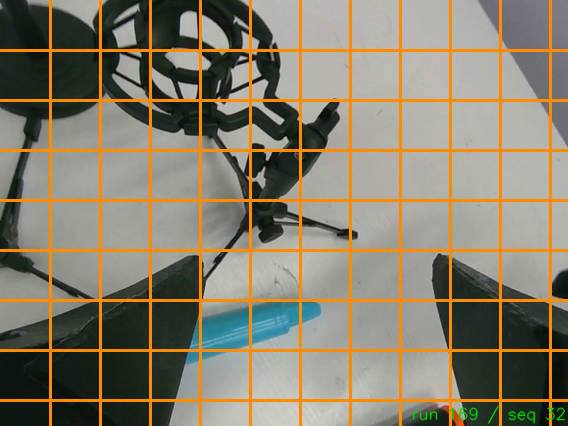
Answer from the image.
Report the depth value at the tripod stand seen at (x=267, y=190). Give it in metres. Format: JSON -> {"value_m": 0.276}
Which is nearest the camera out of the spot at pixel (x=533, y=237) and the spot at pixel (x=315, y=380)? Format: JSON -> {"value": "spot at pixel (x=315, y=380)"}
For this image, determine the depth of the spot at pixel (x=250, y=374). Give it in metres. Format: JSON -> {"value_m": 0.356}
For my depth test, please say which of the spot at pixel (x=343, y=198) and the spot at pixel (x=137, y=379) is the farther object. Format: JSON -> {"value": "spot at pixel (x=343, y=198)"}
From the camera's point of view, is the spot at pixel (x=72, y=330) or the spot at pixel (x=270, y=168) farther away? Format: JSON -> {"value": "spot at pixel (x=270, y=168)"}
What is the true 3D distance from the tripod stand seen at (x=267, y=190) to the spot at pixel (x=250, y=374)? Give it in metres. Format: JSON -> {"value_m": 0.184}
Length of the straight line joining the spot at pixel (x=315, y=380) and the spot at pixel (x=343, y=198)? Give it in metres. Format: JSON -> {"value_m": 0.190}
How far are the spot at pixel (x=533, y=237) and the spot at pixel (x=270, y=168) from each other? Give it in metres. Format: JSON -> {"value_m": 0.427}
